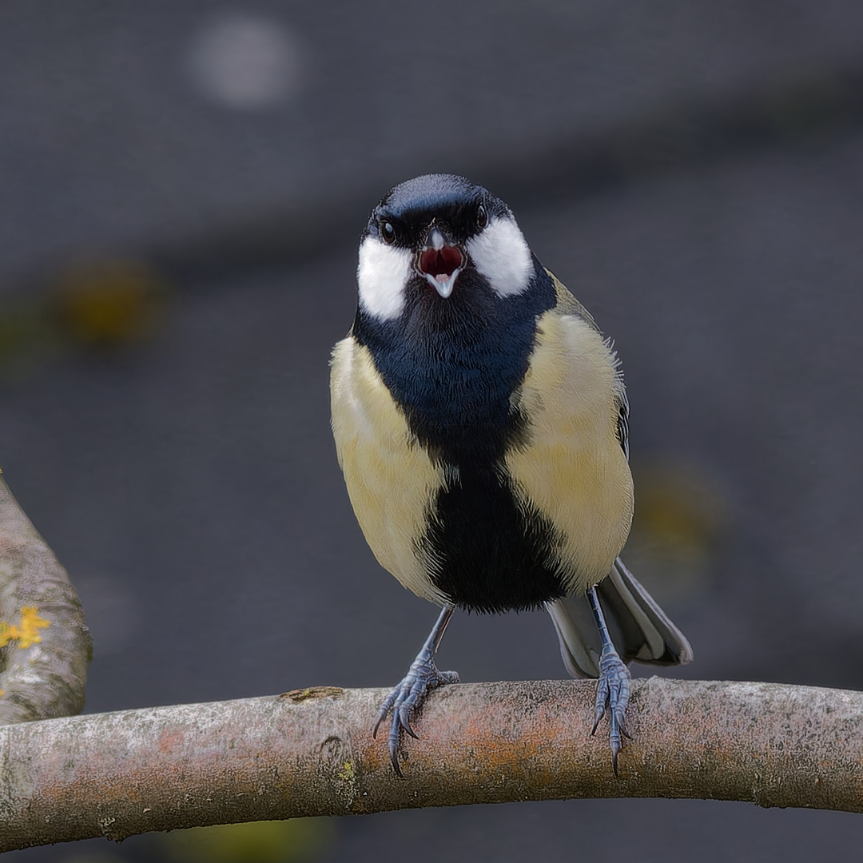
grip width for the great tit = 0.052 m
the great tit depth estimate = 0.316 m
